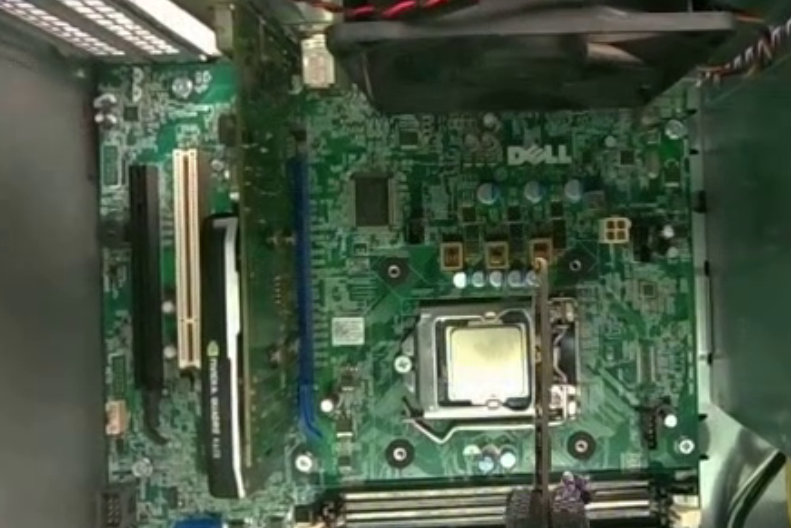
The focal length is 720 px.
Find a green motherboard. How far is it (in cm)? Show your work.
Position in the image: (387, 238)
Edge pixels: (104, 312), (693, 312)
Span in pixels = 693 - 104 = 589 px
Actual span ≈ 24.3 cm
Depth = focal length * actual span / span in pixels = 720 * 24.3 / 589 = 29.7 cm
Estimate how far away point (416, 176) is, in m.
0.298
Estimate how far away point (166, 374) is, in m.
0.291
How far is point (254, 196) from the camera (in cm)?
23.6
